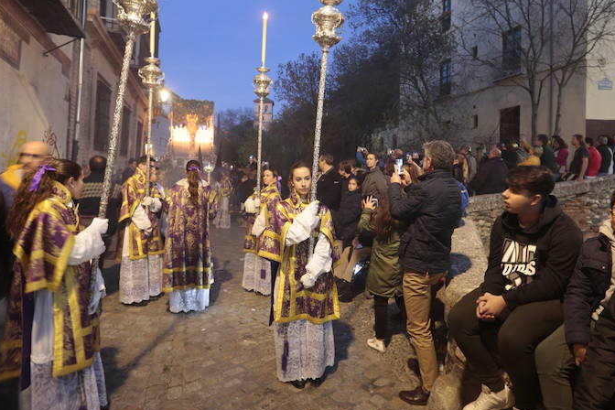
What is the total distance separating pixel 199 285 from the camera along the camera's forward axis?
6045 mm

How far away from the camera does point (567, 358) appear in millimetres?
2376

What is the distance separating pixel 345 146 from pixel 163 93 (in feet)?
48.8

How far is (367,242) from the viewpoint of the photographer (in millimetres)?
6986

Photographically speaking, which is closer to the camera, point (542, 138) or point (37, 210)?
point (37, 210)

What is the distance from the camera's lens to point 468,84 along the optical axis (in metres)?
22.9

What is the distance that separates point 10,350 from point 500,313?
3177 millimetres

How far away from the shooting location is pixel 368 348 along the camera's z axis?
16.1ft

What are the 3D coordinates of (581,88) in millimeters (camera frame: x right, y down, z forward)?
(10336, -4394, 16769)

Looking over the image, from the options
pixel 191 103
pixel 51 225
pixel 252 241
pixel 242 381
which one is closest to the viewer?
pixel 51 225

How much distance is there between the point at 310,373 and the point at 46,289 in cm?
213

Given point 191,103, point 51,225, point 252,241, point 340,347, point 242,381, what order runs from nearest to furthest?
point 51,225
point 242,381
point 340,347
point 252,241
point 191,103

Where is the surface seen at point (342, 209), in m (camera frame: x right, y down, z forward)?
(0.52, 0.06, 6.75)

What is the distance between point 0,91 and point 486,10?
66.0 ft

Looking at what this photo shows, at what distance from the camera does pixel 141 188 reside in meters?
6.29

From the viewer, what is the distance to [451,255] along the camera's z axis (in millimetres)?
4987

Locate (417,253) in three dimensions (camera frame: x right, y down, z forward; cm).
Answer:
(90, 40, 373)

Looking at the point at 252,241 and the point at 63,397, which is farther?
the point at 252,241

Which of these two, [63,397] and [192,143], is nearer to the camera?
[63,397]

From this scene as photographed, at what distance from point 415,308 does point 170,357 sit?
7.90ft

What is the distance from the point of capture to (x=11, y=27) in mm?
6335

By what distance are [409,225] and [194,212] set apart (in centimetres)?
322

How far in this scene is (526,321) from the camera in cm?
254
